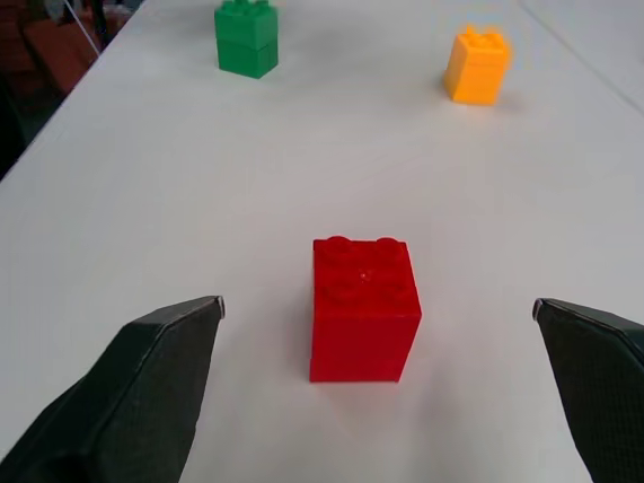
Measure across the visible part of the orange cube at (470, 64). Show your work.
Physical size ≈ 3.8 cm
Opposite edges: (450, 59), (503, 74)
Size in pixels = √((503 - 450)² + (74 - 59)²) = 55 px
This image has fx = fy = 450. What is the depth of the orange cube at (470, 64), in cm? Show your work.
Depth = focal length × physical size / size in pixels = 450 × 3.8 / 55 = 31.1 cm
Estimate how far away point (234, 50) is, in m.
0.289
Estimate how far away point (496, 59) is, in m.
0.290
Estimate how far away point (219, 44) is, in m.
0.289
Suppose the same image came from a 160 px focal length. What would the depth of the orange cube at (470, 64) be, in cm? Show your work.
Depth = focal length × physical size / size in pixels = 160 × 3.8 / 55 = 11.1 cm
